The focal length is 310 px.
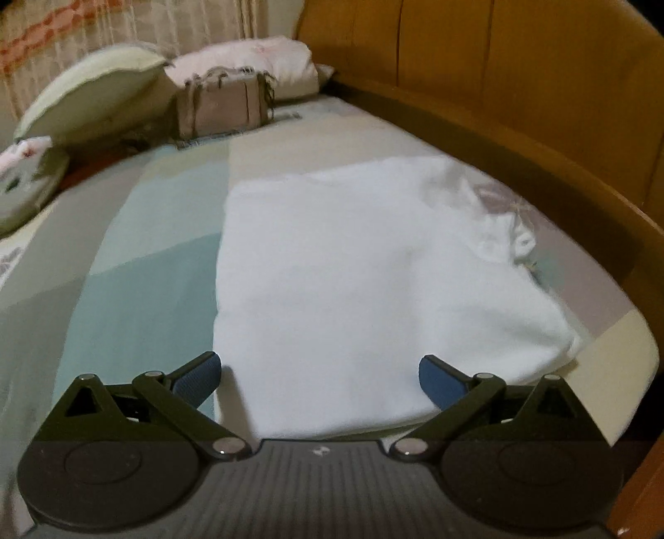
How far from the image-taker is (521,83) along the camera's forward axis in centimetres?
21.3

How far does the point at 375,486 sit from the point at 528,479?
1.20 inches

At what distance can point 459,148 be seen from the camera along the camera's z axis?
1.095 feet

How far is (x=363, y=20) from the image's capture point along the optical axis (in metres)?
0.454

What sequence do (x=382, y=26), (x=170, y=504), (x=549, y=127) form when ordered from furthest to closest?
(x=382, y=26), (x=549, y=127), (x=170, y=504)

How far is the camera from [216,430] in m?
0.062

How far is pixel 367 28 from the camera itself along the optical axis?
453 mm

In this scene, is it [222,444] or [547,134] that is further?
[547,134]

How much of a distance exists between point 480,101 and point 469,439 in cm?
36.1

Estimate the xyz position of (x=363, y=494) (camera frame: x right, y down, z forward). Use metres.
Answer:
(0.007, 0.037, 0.044)

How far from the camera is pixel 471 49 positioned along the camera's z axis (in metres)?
0.255

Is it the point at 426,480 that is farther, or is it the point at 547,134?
the point at 547,134

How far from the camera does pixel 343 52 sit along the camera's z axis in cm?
56.9

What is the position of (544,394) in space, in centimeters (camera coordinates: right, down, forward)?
(6.5, 3.2, 6.8)

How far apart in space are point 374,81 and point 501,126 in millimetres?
320

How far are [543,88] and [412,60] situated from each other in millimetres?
242

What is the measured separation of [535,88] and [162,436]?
0.361m

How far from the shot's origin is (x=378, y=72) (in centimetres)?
46.0

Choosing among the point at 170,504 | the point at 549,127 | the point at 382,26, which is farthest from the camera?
the point at 382,26

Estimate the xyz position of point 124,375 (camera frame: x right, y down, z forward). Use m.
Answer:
(-0.152, 0.070, 0.196)

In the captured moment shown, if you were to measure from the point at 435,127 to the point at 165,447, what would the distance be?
443 millimetres

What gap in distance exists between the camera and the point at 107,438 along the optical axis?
0.164 ft
